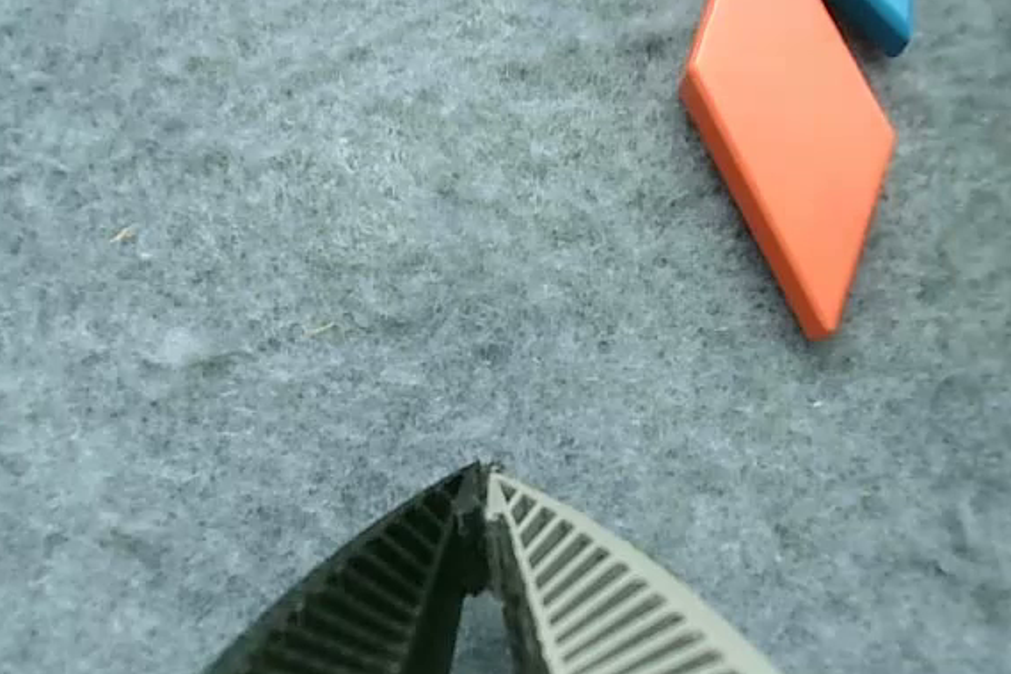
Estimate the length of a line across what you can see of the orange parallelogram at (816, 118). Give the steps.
Physical size ~ 2.7 cm
Edges: (719, 170), (872, 89)
Size in the image = sqrt((872 - 719)**2 + (170 - 89)**2) = 173 px
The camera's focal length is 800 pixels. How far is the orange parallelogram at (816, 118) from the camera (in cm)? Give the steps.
Depth = focal length * physical size / size in the image = 800 * 2.7 / 173 = 12.5 cm
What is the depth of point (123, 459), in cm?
14.0
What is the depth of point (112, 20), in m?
0.147
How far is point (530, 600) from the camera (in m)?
0.095
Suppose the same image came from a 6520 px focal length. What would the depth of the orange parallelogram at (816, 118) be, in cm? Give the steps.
Depth = focal length * physical size / size in the image = 6520 * 2.7 / 173 = 101.8 cm
